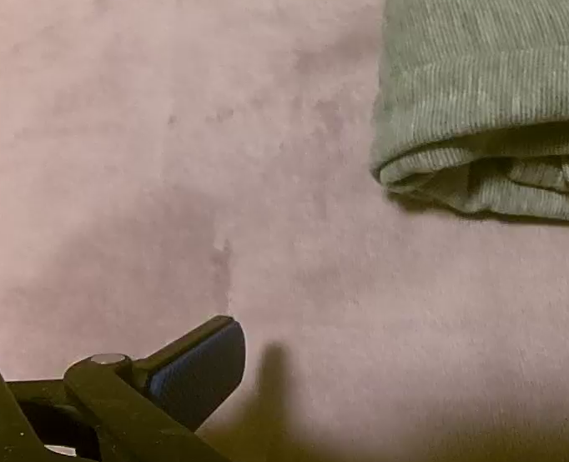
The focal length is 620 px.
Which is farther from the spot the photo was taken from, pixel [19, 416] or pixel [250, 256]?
pixel [250, 256]
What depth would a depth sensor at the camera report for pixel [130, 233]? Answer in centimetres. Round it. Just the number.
21
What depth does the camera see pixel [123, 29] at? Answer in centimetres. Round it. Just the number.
28
